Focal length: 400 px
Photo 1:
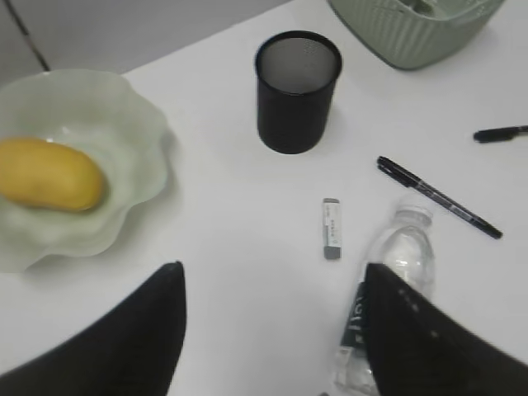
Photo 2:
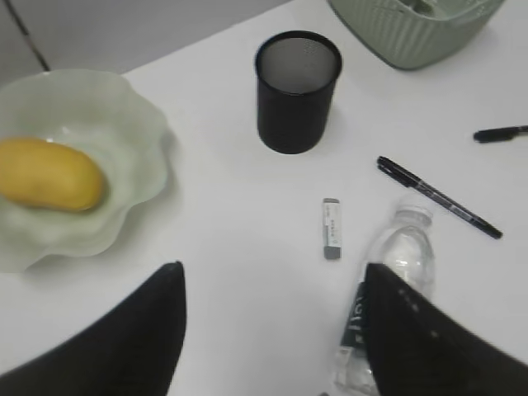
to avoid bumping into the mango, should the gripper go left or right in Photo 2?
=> right
